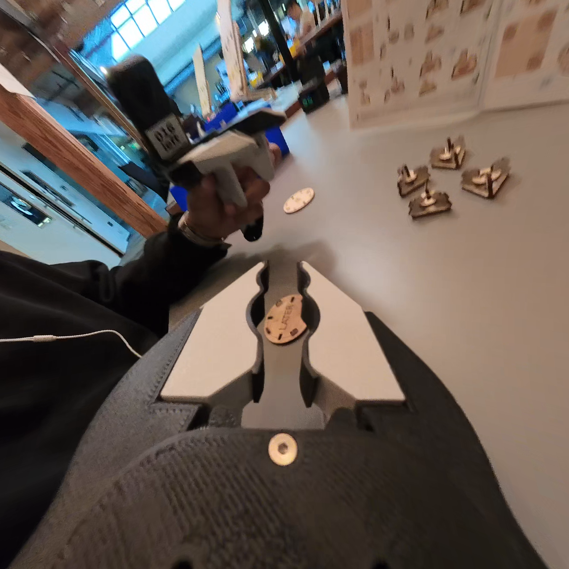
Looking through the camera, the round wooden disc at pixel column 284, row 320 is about 22.5 cm away.
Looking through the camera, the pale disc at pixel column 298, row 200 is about 36.6 cm away.
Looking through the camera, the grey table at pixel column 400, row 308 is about 17.2 cm away.
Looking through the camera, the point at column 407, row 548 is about 3.8 cm away.
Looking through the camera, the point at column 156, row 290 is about 37.5 cm away.
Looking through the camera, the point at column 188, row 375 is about 6.9 cm away.
